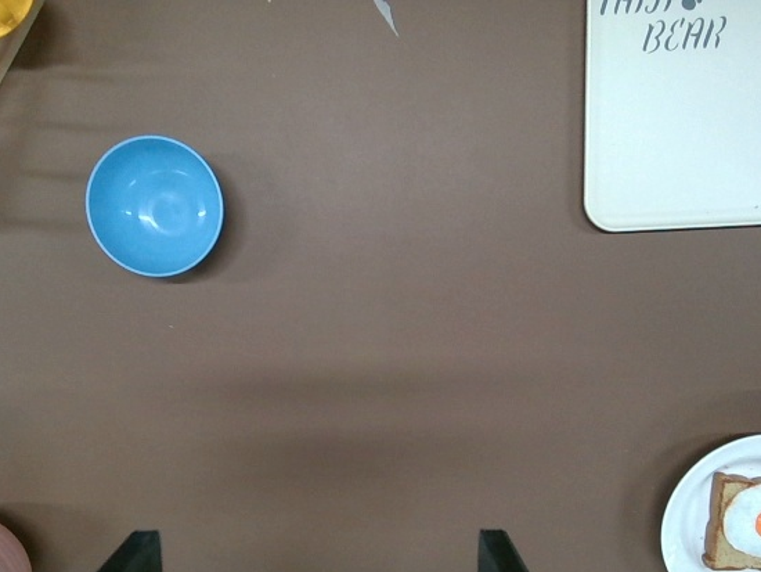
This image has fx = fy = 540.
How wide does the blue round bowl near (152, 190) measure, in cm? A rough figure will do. Around 13 centimeters
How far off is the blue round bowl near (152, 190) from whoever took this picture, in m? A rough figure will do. Around 0.56 meters
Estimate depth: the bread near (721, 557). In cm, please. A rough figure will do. Around 59 centimeters
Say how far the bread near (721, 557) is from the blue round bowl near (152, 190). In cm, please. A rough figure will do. Around 73 centimeters
